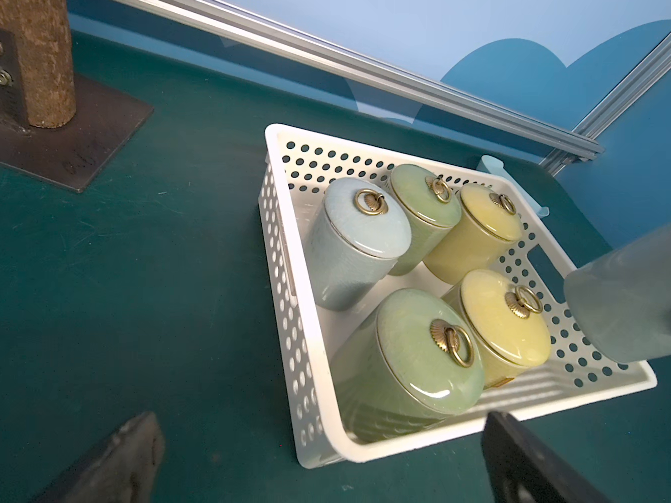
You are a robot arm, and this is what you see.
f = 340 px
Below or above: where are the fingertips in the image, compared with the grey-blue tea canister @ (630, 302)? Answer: The fingertips appear below the grey-blue tea canister @ (630, 302) in the image.
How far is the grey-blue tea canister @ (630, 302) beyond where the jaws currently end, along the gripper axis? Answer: 12.8 centimeters in the pointing direction.
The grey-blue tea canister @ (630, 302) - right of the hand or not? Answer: Yes
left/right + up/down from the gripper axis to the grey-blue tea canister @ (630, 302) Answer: Move the gripper 21.8 centimeters to the right and 6.4 centimeters down.
